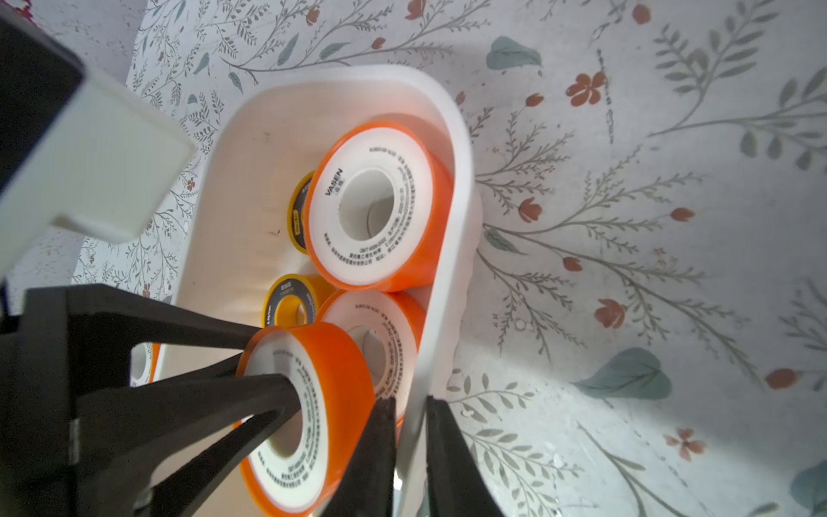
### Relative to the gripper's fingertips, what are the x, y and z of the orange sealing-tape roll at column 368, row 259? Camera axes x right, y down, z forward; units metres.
-0.018, -0.048, 0.030

